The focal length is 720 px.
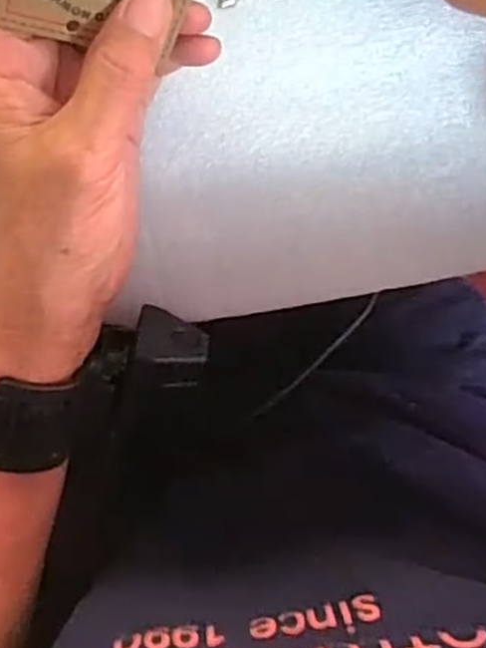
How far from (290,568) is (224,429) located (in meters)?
0.09

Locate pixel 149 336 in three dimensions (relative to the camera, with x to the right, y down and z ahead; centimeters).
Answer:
(-3.6, 0.3, 28.5)

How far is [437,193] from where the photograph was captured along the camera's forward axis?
11.76 inches

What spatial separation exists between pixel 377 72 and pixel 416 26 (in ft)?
0.07

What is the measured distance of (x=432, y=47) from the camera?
0.927 feet

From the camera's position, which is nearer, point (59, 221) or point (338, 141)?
point (59, 221)

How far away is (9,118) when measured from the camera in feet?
0.72

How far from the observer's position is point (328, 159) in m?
0.29

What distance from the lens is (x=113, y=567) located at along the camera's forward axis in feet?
0.97

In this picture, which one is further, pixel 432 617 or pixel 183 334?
pixel 183 334

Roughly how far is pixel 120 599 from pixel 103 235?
0.13 meters

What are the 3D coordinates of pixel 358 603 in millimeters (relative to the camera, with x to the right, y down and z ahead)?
(33, 82, 259)

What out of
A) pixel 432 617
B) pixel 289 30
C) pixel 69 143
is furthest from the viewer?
pixel 289 30

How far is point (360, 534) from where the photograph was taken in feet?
0.97

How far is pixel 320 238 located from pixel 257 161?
1.60 inches

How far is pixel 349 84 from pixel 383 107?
0.053 ft

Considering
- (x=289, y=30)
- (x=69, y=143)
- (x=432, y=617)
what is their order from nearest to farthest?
(x=69, y=143) < (x=432, y=617) < (x=289, y=30)

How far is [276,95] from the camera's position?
11.09 inches

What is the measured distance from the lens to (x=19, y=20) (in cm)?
22.1

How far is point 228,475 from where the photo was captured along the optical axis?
0.33m

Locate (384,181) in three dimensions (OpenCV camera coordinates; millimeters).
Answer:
(55, -58, 295)
